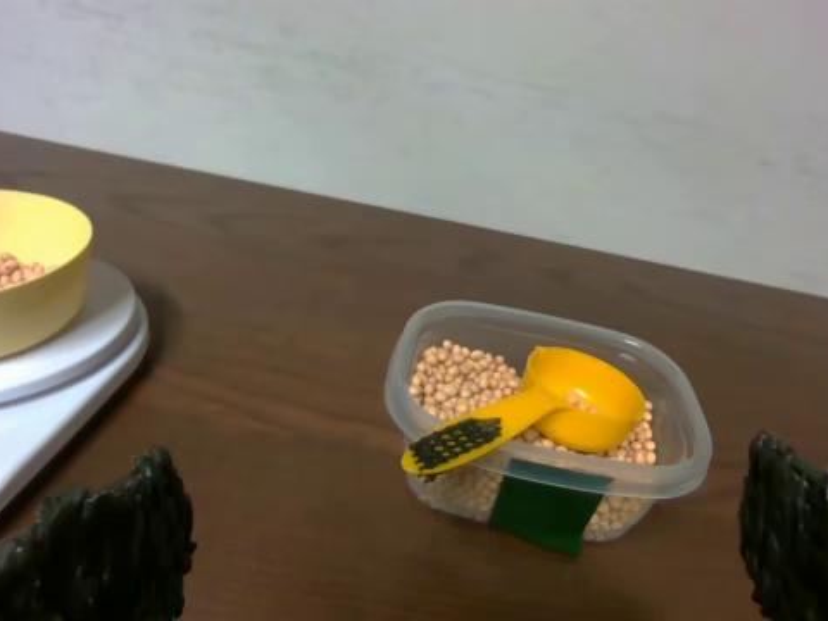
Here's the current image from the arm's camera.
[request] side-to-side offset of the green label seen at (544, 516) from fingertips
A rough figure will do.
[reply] 0.04 m right
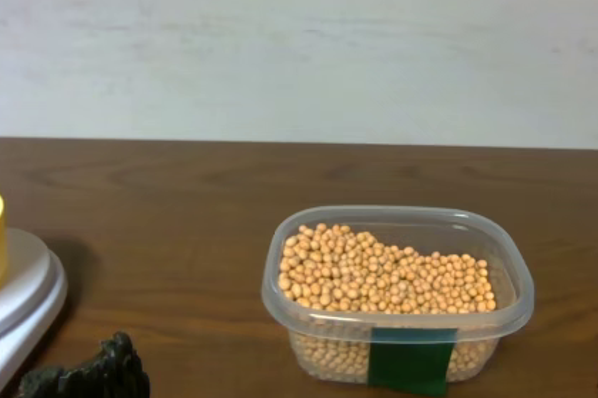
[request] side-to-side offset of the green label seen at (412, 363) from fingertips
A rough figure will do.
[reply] 0.03 m right
